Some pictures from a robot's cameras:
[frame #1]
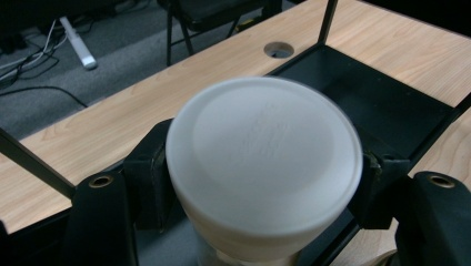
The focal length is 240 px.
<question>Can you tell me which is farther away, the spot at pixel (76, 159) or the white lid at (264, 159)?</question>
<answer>spot at pixel (76, 159)</answer>
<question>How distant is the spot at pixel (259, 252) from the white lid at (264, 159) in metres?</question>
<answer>0.027</answer>
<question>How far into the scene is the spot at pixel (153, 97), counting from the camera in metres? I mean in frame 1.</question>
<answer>0.326</answer>
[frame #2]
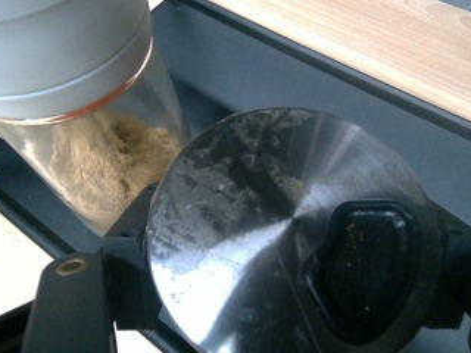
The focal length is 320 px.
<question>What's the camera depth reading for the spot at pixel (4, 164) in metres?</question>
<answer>0.212</answer>
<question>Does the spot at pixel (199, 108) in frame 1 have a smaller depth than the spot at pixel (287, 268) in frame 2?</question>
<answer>no</answer>
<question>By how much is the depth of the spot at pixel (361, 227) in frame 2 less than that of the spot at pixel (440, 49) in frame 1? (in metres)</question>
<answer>0.318</answer>
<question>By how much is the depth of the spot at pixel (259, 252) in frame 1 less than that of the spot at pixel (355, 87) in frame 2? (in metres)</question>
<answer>0.166</answer>
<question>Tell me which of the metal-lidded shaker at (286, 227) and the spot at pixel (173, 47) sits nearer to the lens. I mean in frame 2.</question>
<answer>metal-lidded shaker at (286, 227)</answer>
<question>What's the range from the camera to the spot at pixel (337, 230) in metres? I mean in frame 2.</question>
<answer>0.064</answer>
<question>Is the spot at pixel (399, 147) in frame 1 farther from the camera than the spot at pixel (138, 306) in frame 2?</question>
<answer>yes</answer>
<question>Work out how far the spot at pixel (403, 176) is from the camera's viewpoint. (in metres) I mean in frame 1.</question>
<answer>0.074</answer>
